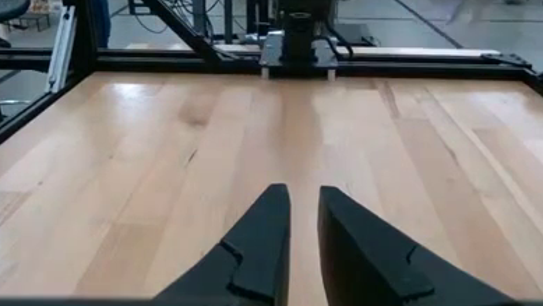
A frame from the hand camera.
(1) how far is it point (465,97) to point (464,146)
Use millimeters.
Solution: Around 175mm.
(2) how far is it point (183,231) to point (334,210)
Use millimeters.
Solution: Around 310mm.
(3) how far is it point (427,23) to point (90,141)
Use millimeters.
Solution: Around 4806mm.
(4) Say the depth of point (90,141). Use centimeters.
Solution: The depth is 53cm.
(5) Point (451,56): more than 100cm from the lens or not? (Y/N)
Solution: N
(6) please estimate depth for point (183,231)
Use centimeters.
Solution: It's about 39cm away.
